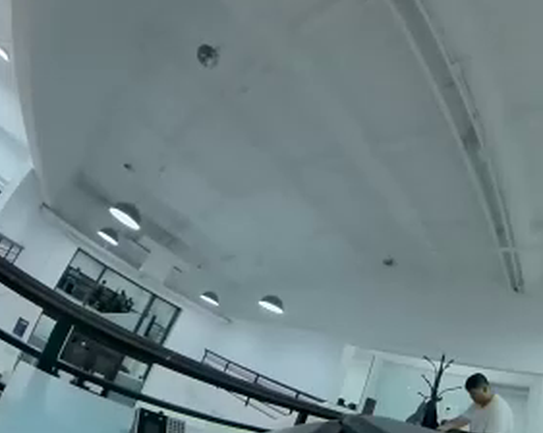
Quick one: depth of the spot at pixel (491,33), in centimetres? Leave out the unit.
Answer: 161
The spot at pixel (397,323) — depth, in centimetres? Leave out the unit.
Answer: 443
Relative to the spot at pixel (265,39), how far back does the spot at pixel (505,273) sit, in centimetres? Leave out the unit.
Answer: 65
